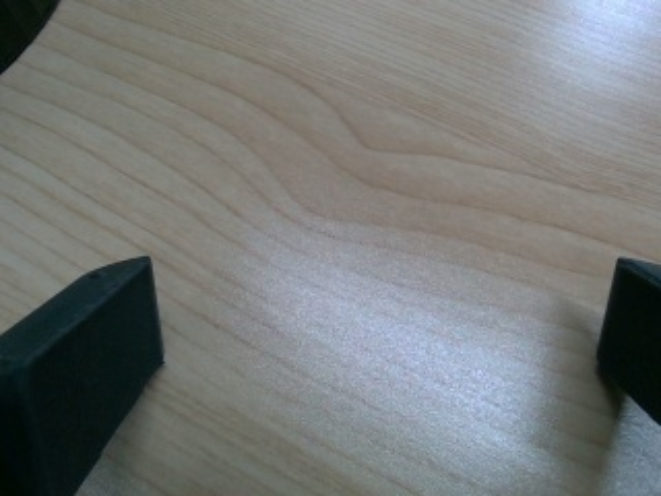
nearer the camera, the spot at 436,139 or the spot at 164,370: The spot at 164,370
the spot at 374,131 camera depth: 0.125 m
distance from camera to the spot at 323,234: 0.113 m
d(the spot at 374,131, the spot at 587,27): 0.081 m
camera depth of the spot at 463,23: 0.143 m
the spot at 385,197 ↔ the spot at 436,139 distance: 0.024 m
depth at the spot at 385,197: 0.117 m
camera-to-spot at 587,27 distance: 0.141 m
